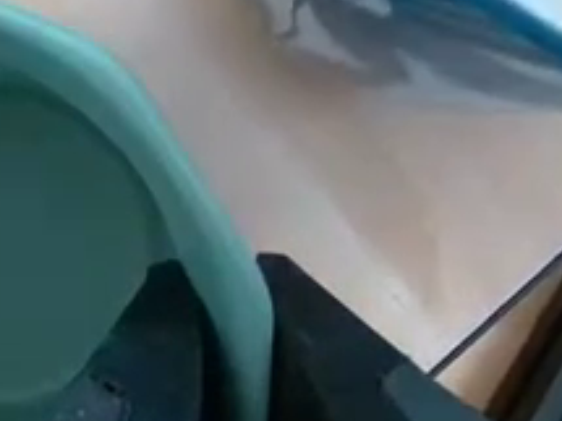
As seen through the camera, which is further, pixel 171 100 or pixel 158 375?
pixel 171 100

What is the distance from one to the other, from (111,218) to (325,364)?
7.6 centimetres

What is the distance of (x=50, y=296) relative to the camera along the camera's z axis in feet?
0.470

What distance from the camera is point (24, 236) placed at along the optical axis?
0.464ft

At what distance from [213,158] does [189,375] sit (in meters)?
0.124

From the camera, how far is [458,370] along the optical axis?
0.758 ft

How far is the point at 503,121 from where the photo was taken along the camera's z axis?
20.8cm

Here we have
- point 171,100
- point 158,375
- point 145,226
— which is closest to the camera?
point 158,375

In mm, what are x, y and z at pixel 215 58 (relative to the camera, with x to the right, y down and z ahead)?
(-15, -35, 191)

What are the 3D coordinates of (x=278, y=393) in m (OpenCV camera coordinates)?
(-0.001, 0.017, 0.081)

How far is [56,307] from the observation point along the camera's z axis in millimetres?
144

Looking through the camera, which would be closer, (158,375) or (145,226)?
(158,375)

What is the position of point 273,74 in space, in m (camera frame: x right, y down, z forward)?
(-0.002, -0.031, 0.195)

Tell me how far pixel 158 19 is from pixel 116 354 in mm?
127

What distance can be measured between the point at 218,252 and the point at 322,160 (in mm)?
121

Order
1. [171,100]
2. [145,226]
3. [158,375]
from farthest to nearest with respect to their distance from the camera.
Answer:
[171,100] > [145,226] > [158,375]

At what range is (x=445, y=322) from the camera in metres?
0.208

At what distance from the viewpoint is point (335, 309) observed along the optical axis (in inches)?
3.49

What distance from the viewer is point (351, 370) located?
0.075 m

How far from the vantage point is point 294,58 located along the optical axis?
0.196 metres

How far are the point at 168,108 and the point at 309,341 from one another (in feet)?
0.388
